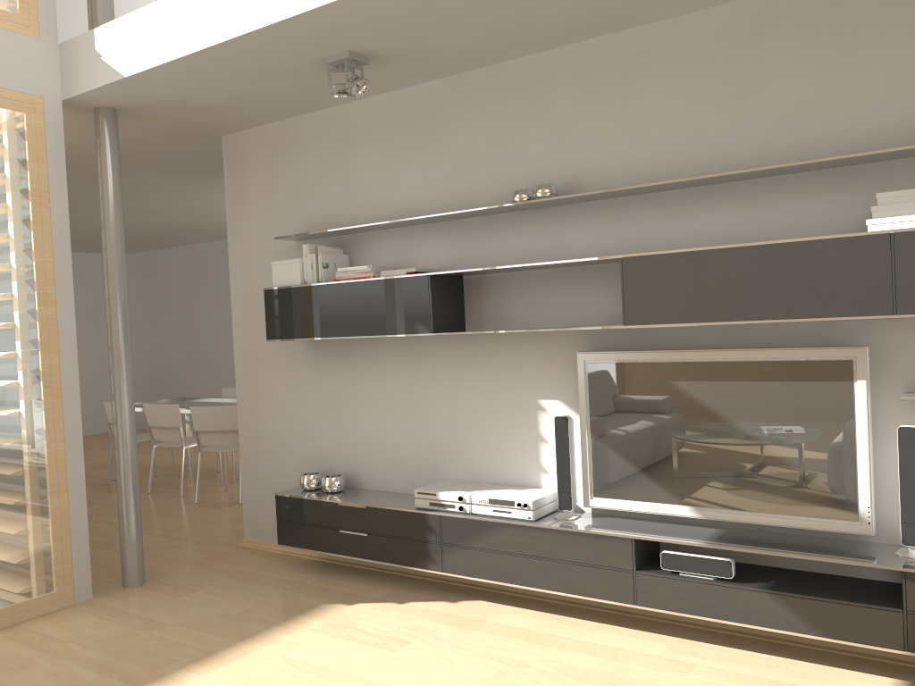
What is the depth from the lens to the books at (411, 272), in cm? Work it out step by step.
Opposite edges: (380, 273), (434, 270)
True span parallel to the image plane: about 28.4 cm
Span in the image = sqrt((434 - 380)^2 + (273 - 270)^2) = 54 px
Focal length: about 790 px
Depth = focal length * true span / span in the image = 790 * 28.4 / 54 = 415.5 cm
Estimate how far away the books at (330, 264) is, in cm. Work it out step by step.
Opposite edges: (331, 247), (331, 281)
True span parallel to the image plane: about 19.5 cm
Span in the image = 281 - 247 = 34 px
Depth = focal length * true span / span in the image = 790 * 19.5 / 34 = 453.1 cm
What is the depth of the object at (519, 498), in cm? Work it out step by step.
Opposite edges: (471, 496), (556, 499)
True span parallel to the image plane: about 42.1 cm
Span in the image = sqrt((556 - 471)^2 + (499 - 496)^2) = 85 px
Depth = focal length * true span / span in the image = 790 * 42.1 / 85 = 391.3 cm
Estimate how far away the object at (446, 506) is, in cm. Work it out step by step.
Opposite edges: (414, 503), (471, 509)
True span parallel to the image plane: about 29.5 cm
Span in the image = sqrt((471 - 414)^2 + (509 - 503)^2) = 57 px
Depth = focal length * true span / span in the image = 790 * 29.5 / 57 = 408.9 cm
